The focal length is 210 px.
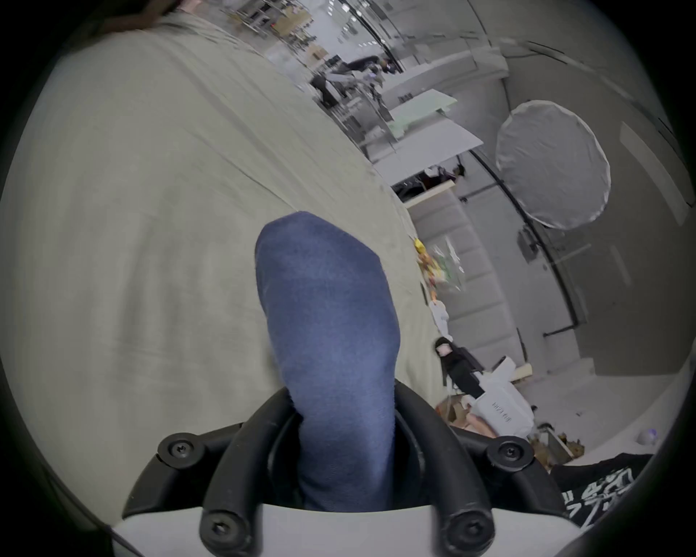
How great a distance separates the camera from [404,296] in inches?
22.81

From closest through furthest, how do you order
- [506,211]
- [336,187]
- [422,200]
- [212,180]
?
[212,180]
[336,187]
[422,200]
[506,211]

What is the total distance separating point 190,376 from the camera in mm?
111

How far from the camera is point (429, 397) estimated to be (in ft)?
1.608

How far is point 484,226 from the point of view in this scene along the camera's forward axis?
6.361 m

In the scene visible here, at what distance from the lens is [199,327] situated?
13.3 cm

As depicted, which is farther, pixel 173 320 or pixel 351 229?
pixel 351 229

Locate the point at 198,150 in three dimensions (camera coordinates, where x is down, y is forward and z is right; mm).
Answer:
(-152, 170, -177)

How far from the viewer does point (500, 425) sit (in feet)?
0.694

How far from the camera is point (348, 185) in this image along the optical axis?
54.3cm

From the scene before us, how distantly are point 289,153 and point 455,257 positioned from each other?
2.496ft

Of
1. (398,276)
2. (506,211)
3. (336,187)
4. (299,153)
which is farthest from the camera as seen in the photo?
(506,211)

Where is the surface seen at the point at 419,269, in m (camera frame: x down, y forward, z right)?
(-0.041, 0.904, 0.322)

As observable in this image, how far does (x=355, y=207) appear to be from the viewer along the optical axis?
517 millimetres

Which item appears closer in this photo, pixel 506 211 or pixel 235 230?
pixel 235 230

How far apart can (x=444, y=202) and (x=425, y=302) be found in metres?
0.740

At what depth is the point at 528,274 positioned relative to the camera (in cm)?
516.4

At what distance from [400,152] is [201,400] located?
149.25 inches

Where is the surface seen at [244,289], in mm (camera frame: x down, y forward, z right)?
(10, 182, -100)

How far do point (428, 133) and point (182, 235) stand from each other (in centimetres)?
389.3

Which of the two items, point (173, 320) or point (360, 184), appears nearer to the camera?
point (173, 320)

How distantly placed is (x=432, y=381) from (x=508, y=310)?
59.1cm

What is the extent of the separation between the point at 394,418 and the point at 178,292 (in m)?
0.168
